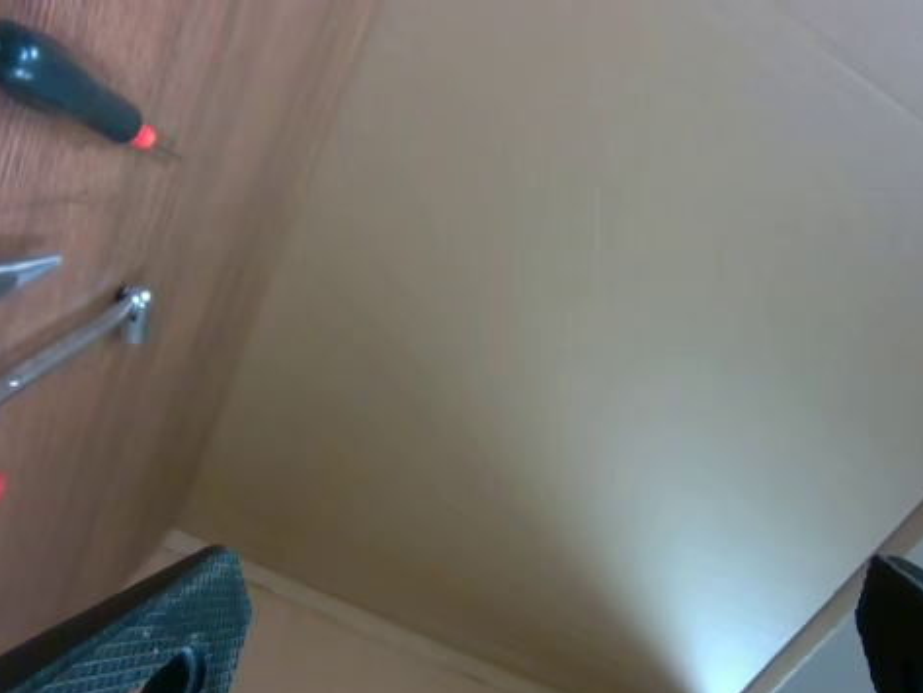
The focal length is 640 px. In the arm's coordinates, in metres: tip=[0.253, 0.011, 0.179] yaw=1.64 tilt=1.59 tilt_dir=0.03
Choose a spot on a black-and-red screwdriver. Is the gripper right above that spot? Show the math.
Black-and-red screwdriver: at (59, 84)
Spot straight below the gripper: left of the picture
Error right in the picture: about -0.028 m (measured in the arm's xy plane; from this camera angle, the point appears right of the landing spot)
Error up in the picture: about -0.151 m
Picture right, in the arm's axes = (cos(yaw), sin(yaw)) = (cos(1.64), sin(1.64)) = (-0.069, 0.998)
Picture up, in the arm's axes = (-sin(yaw), cos(yaw)) = (-0.998, -0.069)
Move = error right * picture right + error up * picture up = -0.028 * (-0.069, 0.998) + (-0.151) * (-0.998, -0.069) = (0.153, -0.018) m
Target = tip + move = (0.253, 0.011) + (0.153, -0.018) = (0.406, -0.007) m
Length of the move = sqrt(0.153^2 + (-0.018)^2) = 0.154 m
Lined up (within 0.02 m)? 0.154 >= 0.02, so no
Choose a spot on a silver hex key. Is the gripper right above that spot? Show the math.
Silver hex key: at (49, 352)
Spot straight below the gripper: left of the picture
Error right in the picture: about -0.166 m (measured in the arm's xy plane; from this camera angle, the point appears right of the landing spot)
Error up in the picture: about -0.189 m
Picture right, in the arm's axes = (cos(yaw), sin(yaw)) = (cos(1.64), sin(1.64)) = (-0.069, 0.998)
Picture up, in the arm's axes = (-sin(yaw), cos(yaw)) = (-0.998, -0.069)
Move = error right * picture right + error up * picture up = -0.166 * (-0.069, 0.998) + (-0.189) * (-0.998, -0.069) = (0.200, -0.153) m
Target = tip + move = (0.253, 0.011) + (0.200, -0.153) = (0.453, -0.142) m
Length of the move = sqrt(0.200^2 + (-0.153)^2) = 0.252 m
Lined up (within 0.02 m)? 0.252 >= 0.02, so no
